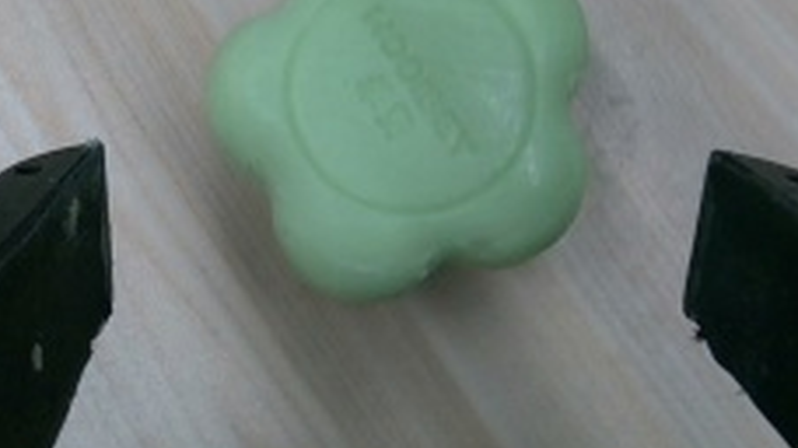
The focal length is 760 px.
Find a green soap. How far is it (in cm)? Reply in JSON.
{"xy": [390, 89], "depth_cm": 11.9}
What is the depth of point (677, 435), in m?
0.145
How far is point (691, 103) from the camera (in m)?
0.154
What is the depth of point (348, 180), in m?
0.117
